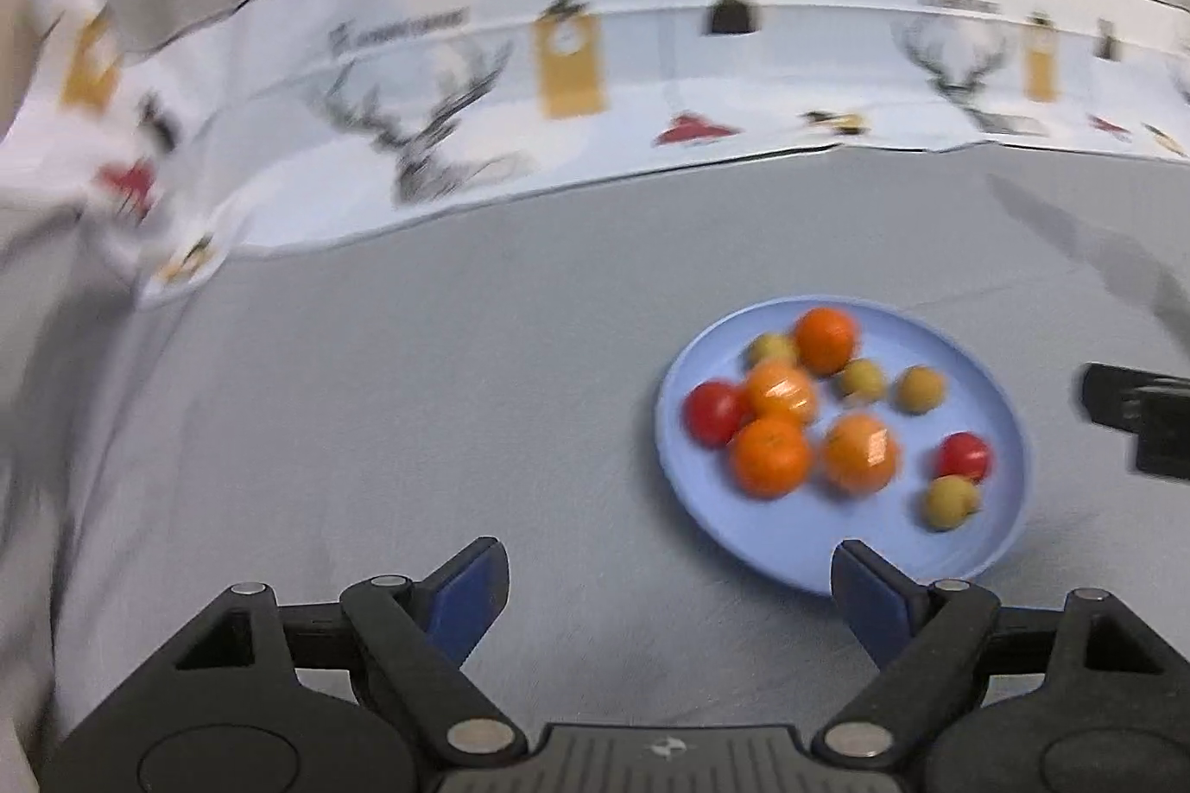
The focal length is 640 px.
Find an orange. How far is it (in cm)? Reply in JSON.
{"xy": [769, 454], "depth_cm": 30.0}
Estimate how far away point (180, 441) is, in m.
0.312
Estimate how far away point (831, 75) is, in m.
0.636
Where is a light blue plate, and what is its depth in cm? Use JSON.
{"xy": [788, 536], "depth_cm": 29.6}
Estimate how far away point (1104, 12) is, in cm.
66.9
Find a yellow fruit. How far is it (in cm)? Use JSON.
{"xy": [952, 497], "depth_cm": 28.8}
